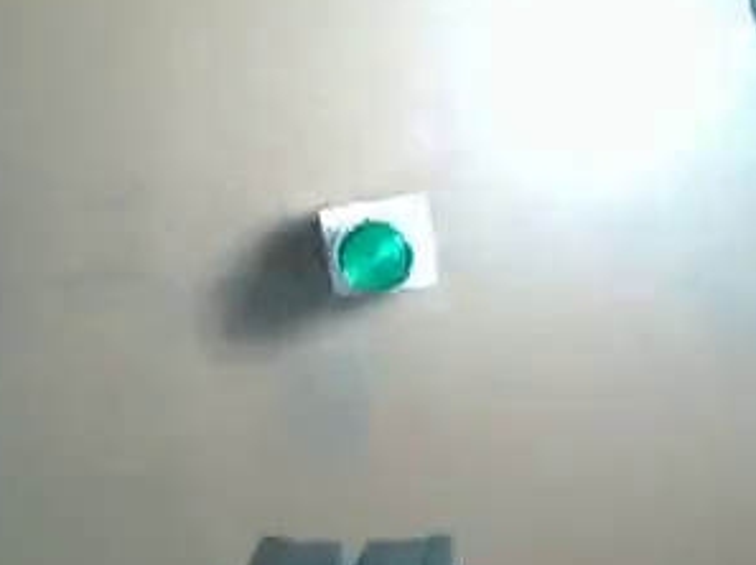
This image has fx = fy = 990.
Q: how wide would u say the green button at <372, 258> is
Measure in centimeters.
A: About 2.4 cm across.
